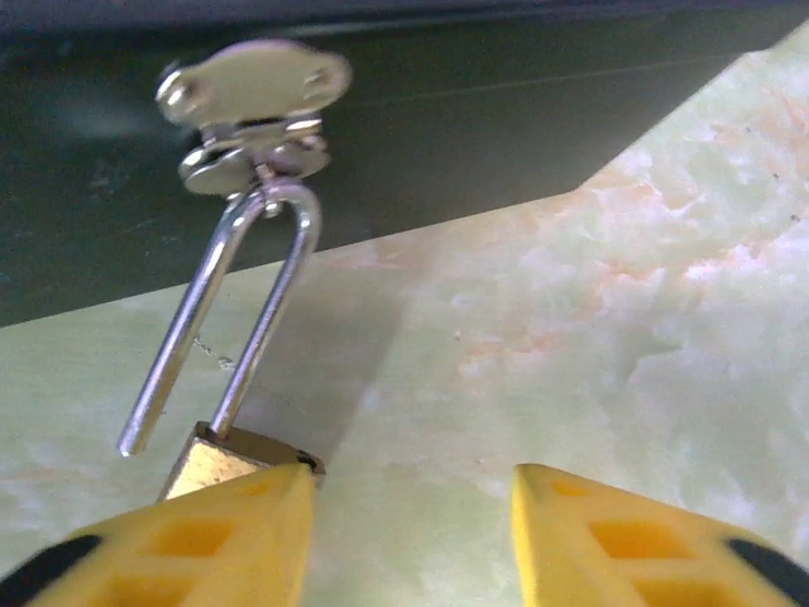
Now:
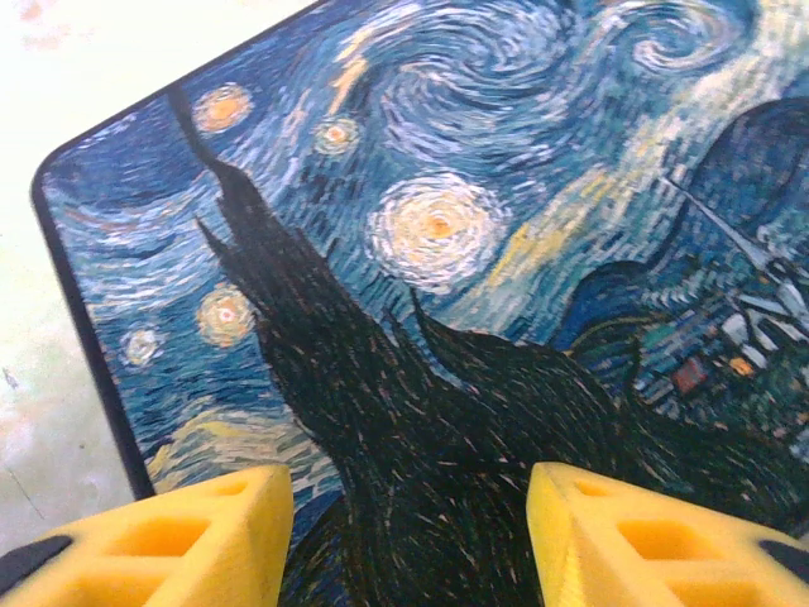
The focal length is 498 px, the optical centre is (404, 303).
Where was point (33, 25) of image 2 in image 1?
out of view
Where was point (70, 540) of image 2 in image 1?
on the gripper
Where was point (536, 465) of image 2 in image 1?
on the gripper
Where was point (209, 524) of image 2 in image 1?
on the gripper
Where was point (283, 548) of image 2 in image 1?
on the gripper
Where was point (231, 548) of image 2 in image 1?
on the gripper
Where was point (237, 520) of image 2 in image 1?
on the gripper
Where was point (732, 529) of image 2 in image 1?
on the gripper
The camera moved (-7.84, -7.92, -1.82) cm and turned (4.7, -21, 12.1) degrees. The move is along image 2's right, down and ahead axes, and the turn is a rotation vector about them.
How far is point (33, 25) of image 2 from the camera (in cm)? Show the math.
Match in image 1: out of view, so can't triangulate
Estimated depth ≈ 29.9 cm
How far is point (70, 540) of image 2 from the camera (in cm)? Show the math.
Match in image 1: it moves with the camera, so can't triangulate
Estimated depth ≈ 6.4 cm
